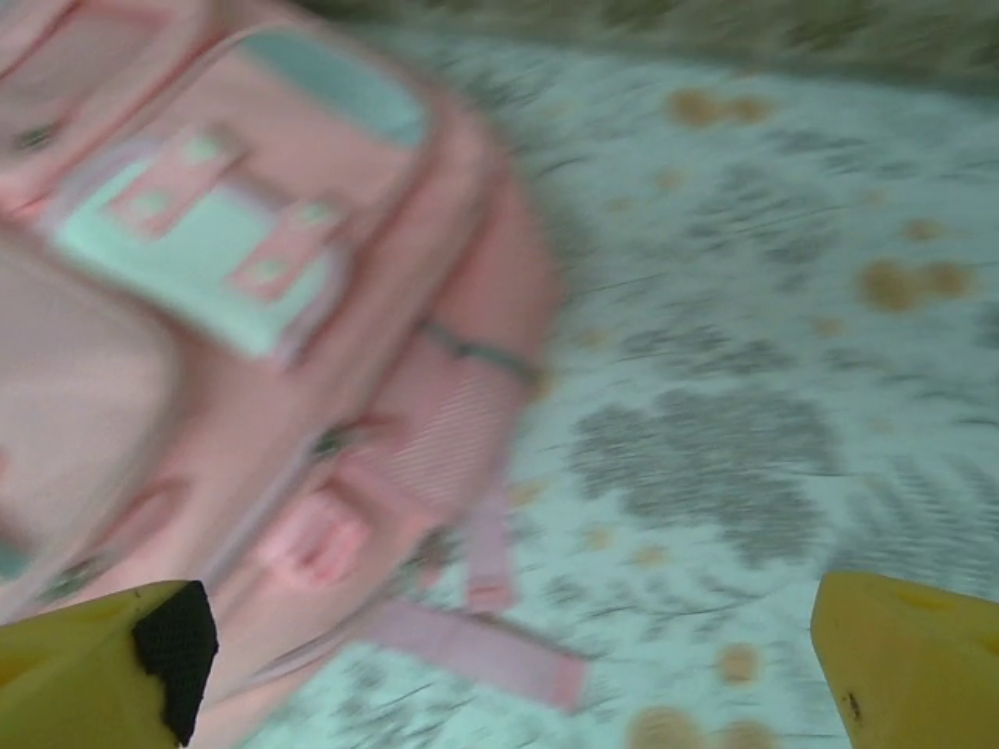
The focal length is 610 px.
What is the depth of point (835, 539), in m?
0.33
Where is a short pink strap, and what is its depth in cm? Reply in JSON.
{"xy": [479, 651], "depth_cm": 30.8}
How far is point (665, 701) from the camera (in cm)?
30.1
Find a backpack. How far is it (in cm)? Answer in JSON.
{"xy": [278, 281], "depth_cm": 25.0}
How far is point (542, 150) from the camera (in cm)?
42.1
